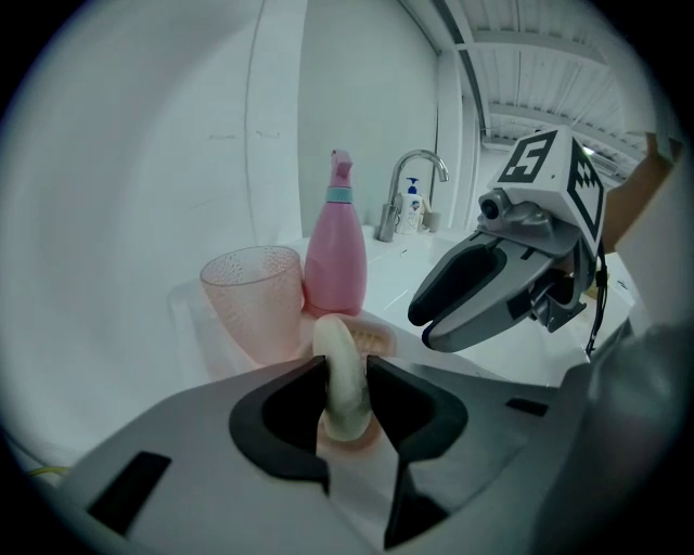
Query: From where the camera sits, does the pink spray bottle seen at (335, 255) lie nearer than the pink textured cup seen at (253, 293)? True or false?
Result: false
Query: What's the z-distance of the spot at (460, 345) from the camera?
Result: 3.8 in
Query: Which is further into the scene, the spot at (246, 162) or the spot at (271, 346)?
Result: the spot at (246, 162)
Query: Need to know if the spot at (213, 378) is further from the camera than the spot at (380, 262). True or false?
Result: false
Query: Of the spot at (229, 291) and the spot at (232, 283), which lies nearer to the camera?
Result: the spot at (229, 291)
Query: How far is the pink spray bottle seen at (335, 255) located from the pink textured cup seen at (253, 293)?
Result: 3.6 in
